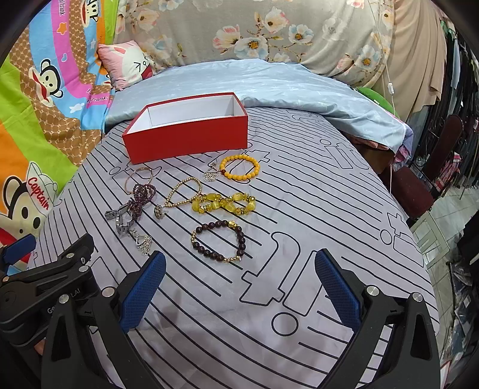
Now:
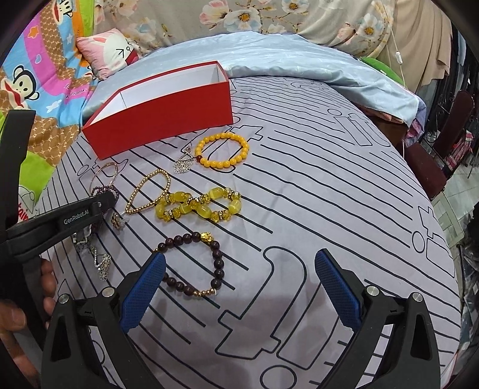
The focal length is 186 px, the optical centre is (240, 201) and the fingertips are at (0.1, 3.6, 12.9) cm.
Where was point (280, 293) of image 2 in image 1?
[283, 261]
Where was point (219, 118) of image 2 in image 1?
[236, 143]
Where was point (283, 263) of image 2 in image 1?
[285, 243]
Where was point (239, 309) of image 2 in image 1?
[256, 270]
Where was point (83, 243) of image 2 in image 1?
[124, 226]
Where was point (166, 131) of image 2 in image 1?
[193, 148]
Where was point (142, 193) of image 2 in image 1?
[179, 193]
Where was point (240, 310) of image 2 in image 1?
[256, 270]
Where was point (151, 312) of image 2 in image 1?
[190, 275]
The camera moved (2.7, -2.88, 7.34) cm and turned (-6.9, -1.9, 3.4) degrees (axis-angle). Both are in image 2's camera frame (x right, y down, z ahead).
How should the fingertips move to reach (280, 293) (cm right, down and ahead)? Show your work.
Same point in image 1: (283, 261)
Lens distortion: too large to triangulate
Depth by eye ≈ 12.2 cm
Right of the camera ≈ 2.9 cm
Down from the camera ≈ 6.8 cm
Offset = (right, down, depth) - fingertips = (2.9, 6.8, 12.2) - (0.1, 3.6, 12.9) = (2.8, 3.2, -0.7) cm
Would the fingertips close on that exact spot? no
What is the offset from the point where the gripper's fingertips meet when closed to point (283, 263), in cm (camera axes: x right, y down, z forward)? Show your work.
Same point in image 1: (285, 243)
Lens distortion: small
With the camera's turn undone = (285, 243) rotated by (6.9, 1.9, -3.4) degrees = (292, 217)
Disparity in y = 217 - 263 = -46 px
Pixels from centre = 217 - 201 = 16 px
Depth = (focal length × move down - pixels from centre × move ahead) / disparity = (186 × (-2.88) - 16 × 7.34) / (-46) = (-535.68 - 117.44) / (-46) = -653.12 / (-46) = 14.2 cm
Right of the camera ≈ 3.5 cm
Down from the camera ≈ 5.1 cm
Offset = (right, down, depth) - fingertips = (3.5, 5.1, 14.2) - (0.1, 3.6, 12.9) = (3.4, 1.5, 1.3) cm
Would the fingertips close on that exact spot? maybe
